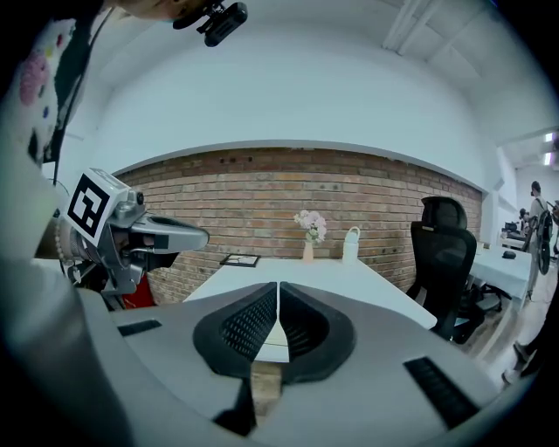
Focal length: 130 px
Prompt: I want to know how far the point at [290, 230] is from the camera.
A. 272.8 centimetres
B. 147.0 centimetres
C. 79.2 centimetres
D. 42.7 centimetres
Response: C. 79.2 centimetres

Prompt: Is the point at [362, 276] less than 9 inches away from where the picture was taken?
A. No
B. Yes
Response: A. No

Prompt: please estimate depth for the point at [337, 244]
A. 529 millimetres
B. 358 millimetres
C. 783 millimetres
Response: C. 783 millimetres

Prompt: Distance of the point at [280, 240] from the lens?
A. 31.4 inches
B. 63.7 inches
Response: A. 31.4 inches

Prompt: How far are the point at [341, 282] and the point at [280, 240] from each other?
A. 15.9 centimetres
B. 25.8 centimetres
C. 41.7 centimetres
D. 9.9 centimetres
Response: C. 41.7 centimetres

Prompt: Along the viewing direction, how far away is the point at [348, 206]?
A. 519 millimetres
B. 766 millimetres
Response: B. 766 millimetres

